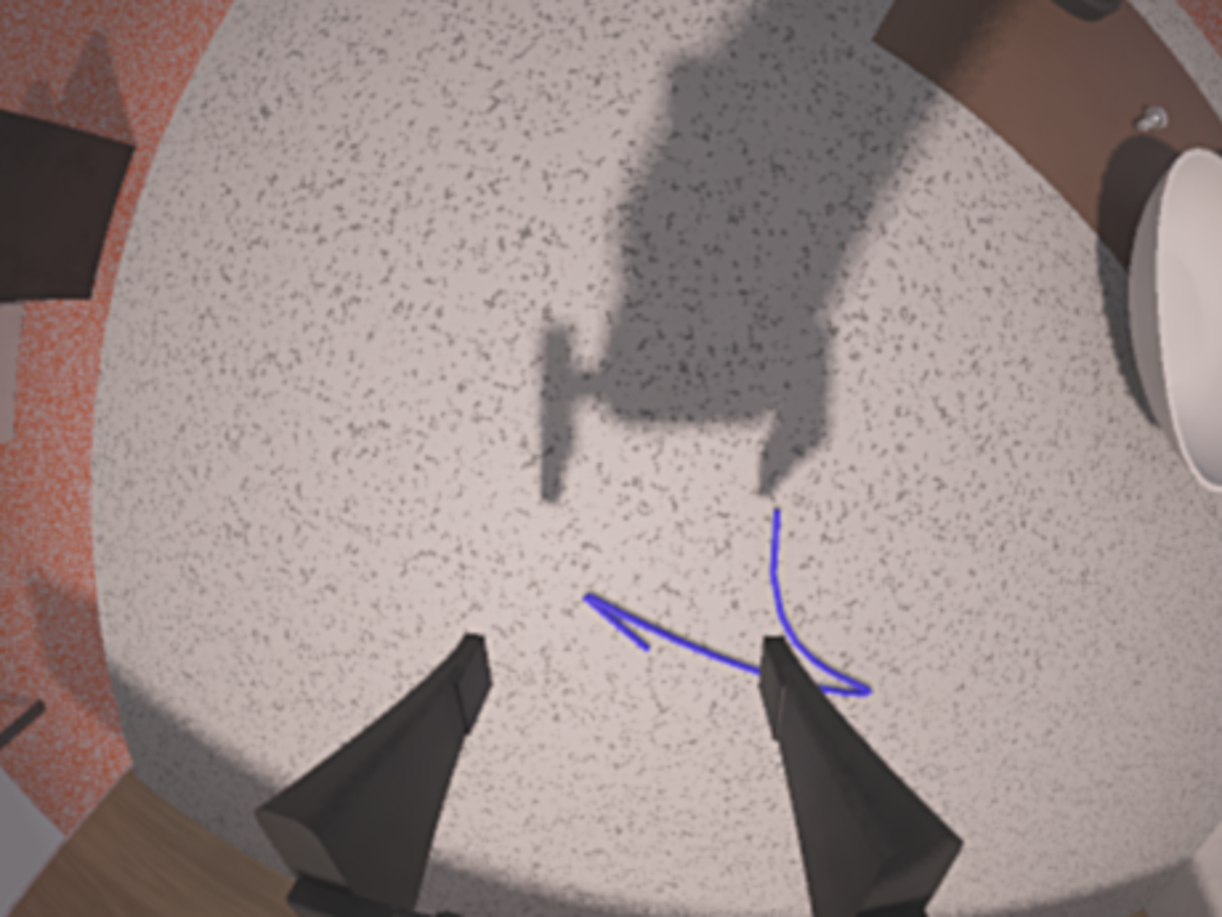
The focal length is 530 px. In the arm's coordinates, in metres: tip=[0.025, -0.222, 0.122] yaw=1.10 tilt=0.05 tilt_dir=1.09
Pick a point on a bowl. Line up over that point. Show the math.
Bowl: pixel (1207, 320)
Going straight down, the gripper lands at: (624, 556)
Offset right in the picture: about 0.361 m
Offset up in the picture: about 0.132 m
Picture right, in the arm's axes = (cos(yaw), sin(yaw)) = (cos(1.10), sin(1.10)) = (0.454, 0.891)
Picture up, in the arm's axes = (-sin(yaw), cos(yaw)) = (-0.891, 0.454)
Move = offset right * picture right + offset up * picture up = 0.361 * (0.454, 0.891) + 0.132 * (-0.891, 0.454) = (0.046, 0.382) m
Target = tip + move = (0.025, -0.222) + (0.046, 0.382) = (0.071, 0.160) m
Length of the move = sqrt(0.046^2 + 0.382^2) = 0.385 m
Lined up before moving (within 0.02 m)? 0.385 >= 0.02, so no
